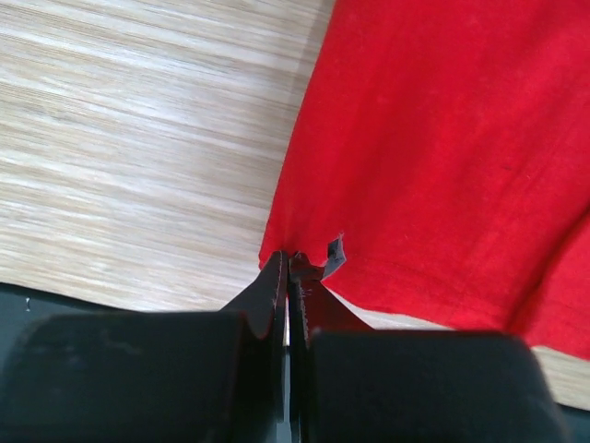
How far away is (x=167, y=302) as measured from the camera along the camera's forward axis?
181 mm

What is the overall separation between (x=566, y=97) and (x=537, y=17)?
0.03 m

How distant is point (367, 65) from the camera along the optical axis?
13.1 cm

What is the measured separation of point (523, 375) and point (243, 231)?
0.14 m

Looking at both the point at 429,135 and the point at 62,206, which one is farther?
the point at 62,206

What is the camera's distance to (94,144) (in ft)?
0.49

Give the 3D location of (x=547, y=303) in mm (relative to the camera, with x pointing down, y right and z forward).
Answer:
(38, 116, 165)

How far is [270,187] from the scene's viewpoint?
0.501ft

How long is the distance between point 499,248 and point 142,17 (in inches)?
6.74

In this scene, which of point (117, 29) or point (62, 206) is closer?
point (117, 29)

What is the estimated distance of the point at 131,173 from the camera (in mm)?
154

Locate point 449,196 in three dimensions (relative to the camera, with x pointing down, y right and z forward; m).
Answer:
(-0.010, 0.064, 0.150)

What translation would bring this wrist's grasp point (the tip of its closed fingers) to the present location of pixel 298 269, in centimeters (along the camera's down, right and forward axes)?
(-0.1, 0.3, -2.0)

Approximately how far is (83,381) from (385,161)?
0.434ft

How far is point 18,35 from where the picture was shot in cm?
13.5

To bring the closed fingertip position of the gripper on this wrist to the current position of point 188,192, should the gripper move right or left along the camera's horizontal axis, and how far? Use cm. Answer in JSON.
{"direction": "left", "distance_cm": 4.4}

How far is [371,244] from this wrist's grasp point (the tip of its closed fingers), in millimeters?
39

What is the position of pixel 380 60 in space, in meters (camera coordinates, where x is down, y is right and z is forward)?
(-0.058, 0.030, 0.130)

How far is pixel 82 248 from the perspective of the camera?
171mm

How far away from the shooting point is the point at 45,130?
14.9 centimetres

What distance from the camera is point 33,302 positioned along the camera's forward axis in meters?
0.18

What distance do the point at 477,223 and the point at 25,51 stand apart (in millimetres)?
193

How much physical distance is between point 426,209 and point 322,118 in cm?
5.8

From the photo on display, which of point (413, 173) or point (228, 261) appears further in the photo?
point (228, 261)

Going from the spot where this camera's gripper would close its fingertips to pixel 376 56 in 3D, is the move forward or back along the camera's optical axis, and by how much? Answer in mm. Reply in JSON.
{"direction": "back", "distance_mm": 20}
